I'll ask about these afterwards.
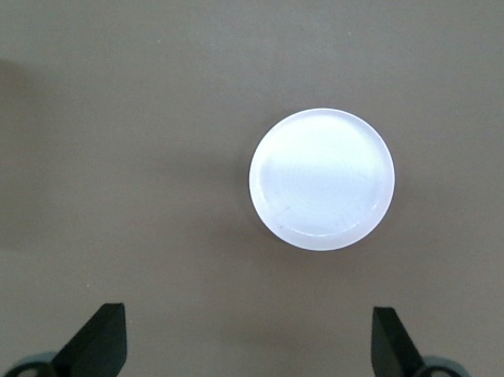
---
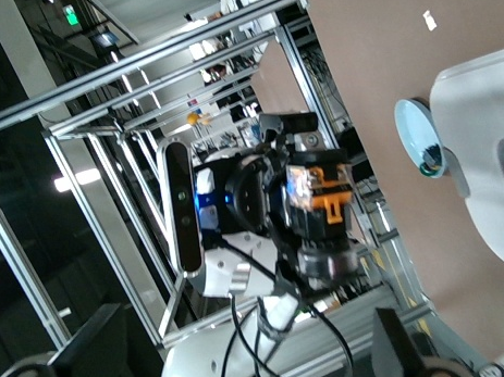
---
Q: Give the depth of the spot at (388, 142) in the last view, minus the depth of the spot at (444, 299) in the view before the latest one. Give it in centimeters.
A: 57.1 cm
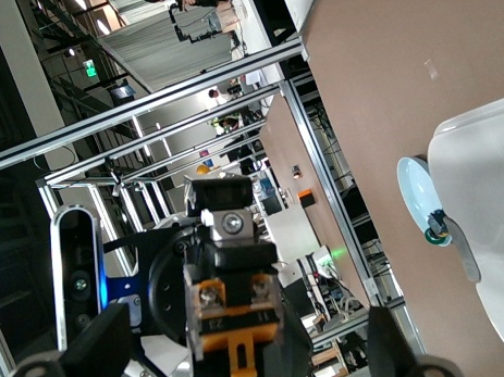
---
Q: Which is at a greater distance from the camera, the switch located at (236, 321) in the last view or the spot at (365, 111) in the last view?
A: the spot at (365, 111) in the last view
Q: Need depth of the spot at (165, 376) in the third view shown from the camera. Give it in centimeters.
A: roughly 27.8 cm
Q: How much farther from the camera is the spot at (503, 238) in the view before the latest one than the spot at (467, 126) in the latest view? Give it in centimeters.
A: 15.3 cm
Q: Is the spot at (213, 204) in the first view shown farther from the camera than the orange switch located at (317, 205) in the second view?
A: yep
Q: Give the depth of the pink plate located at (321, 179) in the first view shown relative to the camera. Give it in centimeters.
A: roughly 54.0 cm
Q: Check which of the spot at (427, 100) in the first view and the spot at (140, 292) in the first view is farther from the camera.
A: the spot at (140, 292) in the first view
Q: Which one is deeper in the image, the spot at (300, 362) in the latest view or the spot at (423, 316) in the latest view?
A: the spot at (423, 316) in the latest view
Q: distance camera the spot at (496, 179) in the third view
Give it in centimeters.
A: roughly 27.5 cm
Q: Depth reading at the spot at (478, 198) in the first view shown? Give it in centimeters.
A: roughly 53.1 cm
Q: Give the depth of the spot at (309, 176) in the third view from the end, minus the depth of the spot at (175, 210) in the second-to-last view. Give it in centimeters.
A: 17.8 cm
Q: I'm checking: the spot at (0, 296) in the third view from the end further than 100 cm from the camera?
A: nope
